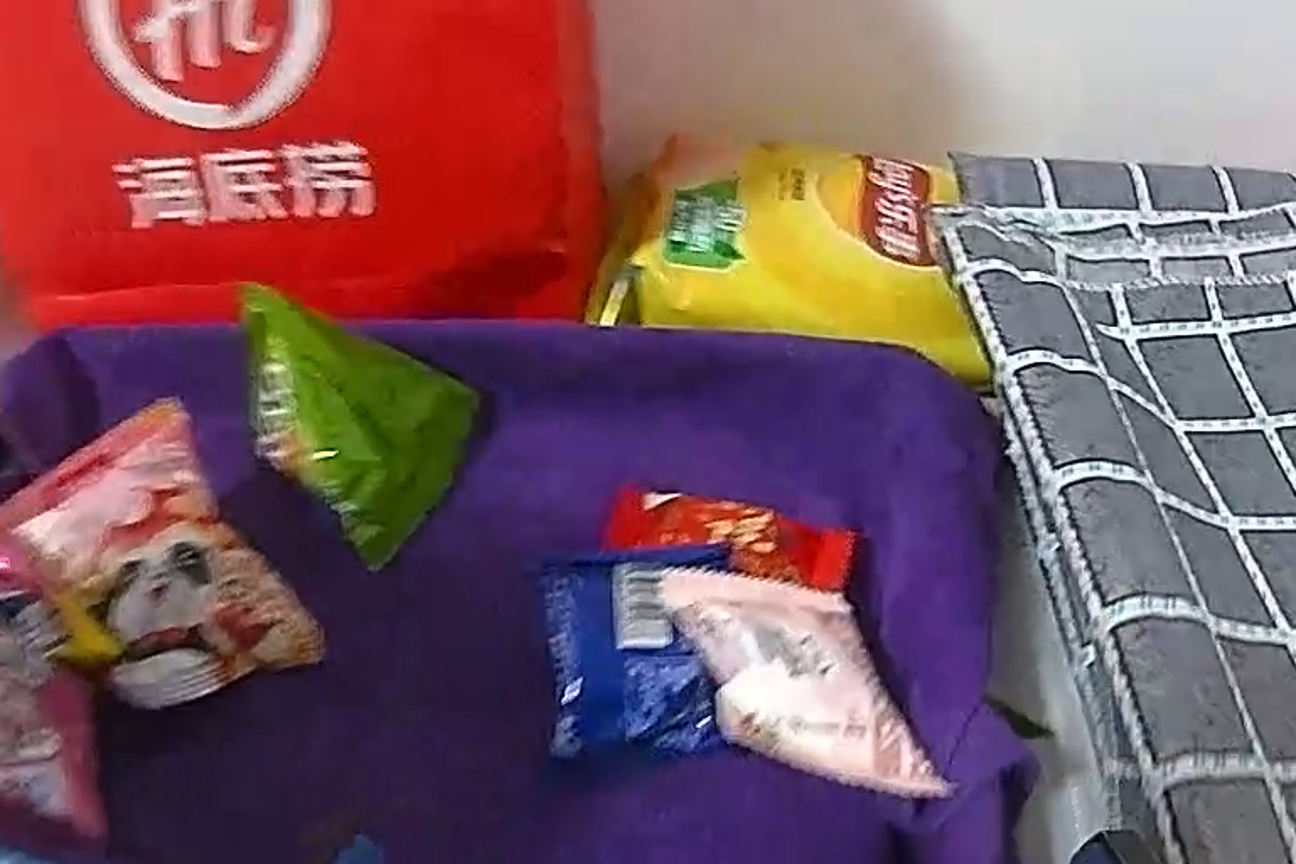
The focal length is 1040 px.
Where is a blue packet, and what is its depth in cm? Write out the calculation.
Pixel: (634, 684)
Opposite edges: (634, 551), (639, 748)
Span in pixels = sqrt((639 - 634)^2 + (748 - 551)^2) = 197 px
Physical span ≈ 5.1 cm
Distance = focal length * physical span / span in pixels = 1040 * 5.1 / 197 = 26.9 cm
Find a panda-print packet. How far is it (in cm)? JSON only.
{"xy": [128, 524], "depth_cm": 25.3}
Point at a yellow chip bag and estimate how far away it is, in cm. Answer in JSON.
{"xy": [774, 236], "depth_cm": 35.4}
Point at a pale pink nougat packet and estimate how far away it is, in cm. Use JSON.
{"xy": [784, 654], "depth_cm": 23.4}
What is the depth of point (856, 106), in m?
0.409
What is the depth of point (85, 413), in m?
0.334
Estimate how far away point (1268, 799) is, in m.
0.217
